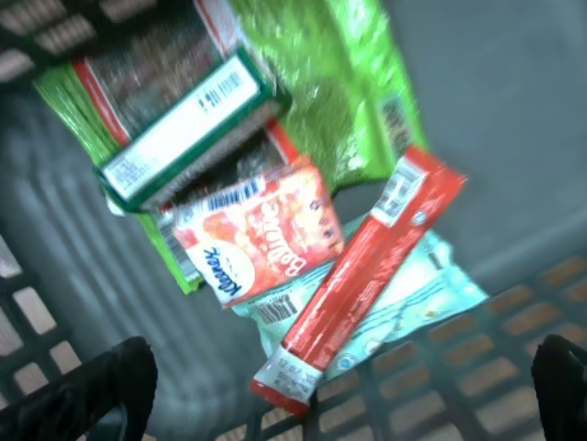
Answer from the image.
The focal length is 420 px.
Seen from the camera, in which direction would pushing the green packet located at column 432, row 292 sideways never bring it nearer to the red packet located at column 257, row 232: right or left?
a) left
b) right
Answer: b
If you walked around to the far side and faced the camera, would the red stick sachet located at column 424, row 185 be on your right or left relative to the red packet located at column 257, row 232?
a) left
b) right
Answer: a
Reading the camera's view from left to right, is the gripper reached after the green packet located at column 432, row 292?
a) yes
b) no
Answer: b
